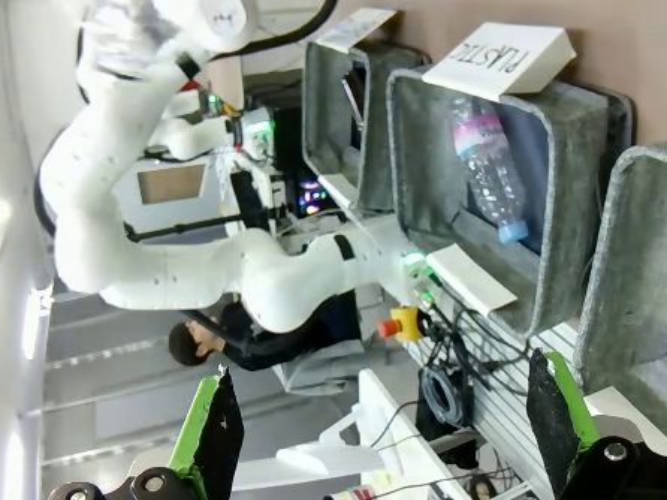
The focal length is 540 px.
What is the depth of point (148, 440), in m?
3.249
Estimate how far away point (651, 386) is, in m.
0.420
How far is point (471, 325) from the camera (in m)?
1.003
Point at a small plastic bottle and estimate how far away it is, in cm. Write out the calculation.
Location: (482, 145)
Opposite edges: (468, 176), (512, 160)
Apparent span = sqrt((512 - 468)^2 + (176 - 160)^2) = 47 px
Actual span ≈ 5.3 cm
Depth = focal length * actual span / apparent span = 540 * 5.3 / 47 = 60.9 cm
